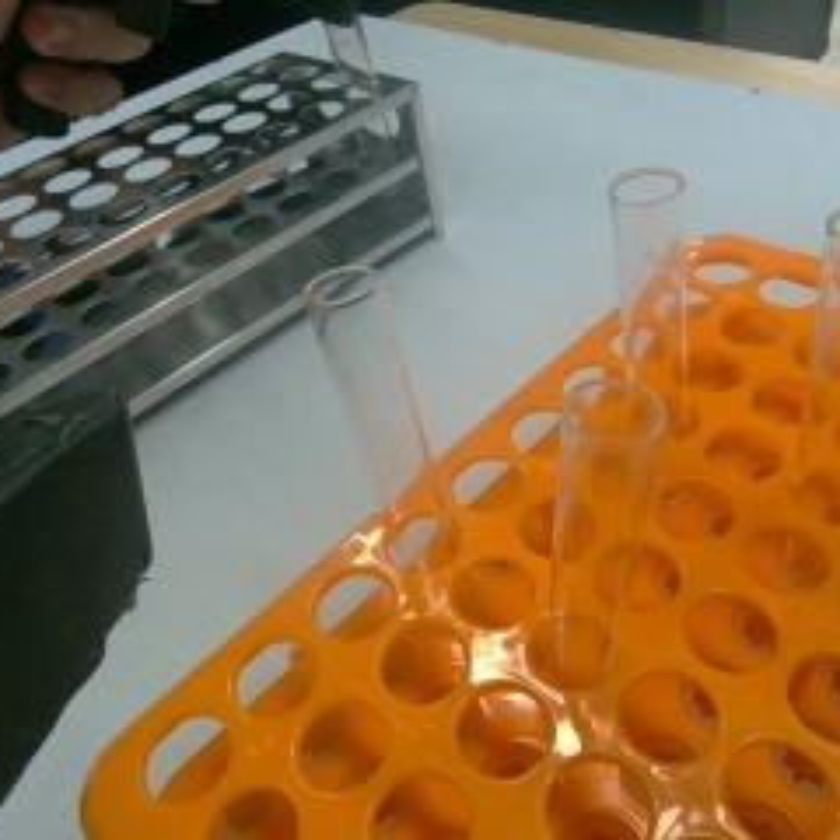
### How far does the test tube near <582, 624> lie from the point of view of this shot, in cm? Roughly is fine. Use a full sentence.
The range from the camera to the test tube near <582, 624> is 14 cm.

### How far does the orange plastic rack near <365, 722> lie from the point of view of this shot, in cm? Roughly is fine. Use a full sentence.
The range from the camera to the orange plastic rack near <365, 722> is 15 cm.

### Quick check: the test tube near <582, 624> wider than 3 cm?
No.

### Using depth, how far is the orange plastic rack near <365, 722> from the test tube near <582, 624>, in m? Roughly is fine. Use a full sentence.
The distance of the orange plastic rack near <365, 722> from the test tube near <582, 624> is about 0.05 m.

